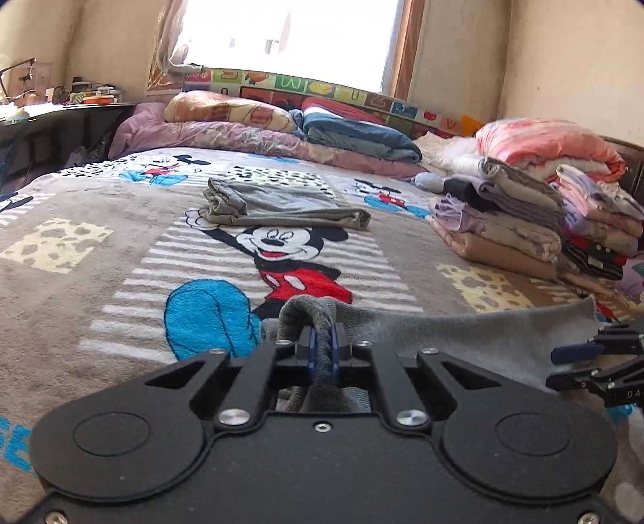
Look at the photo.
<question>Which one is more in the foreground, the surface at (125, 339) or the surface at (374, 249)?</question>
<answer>the surface at (125, 339)</answer>
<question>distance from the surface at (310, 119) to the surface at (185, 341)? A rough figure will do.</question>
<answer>around 119 cm</answer>
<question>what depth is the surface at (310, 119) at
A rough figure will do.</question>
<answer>around 118 cm</answer>
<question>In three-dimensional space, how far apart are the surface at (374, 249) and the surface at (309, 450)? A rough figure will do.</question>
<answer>around 38 cm</answer>
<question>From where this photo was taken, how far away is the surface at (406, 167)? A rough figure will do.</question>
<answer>around 126 cm</answer>
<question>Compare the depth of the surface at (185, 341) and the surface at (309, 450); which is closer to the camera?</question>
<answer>the surface at (309, 450)</answer>
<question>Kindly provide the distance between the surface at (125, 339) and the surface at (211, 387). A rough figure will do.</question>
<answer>around 15 cm</answer>
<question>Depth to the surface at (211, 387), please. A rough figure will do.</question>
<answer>around 8 cm</answer>
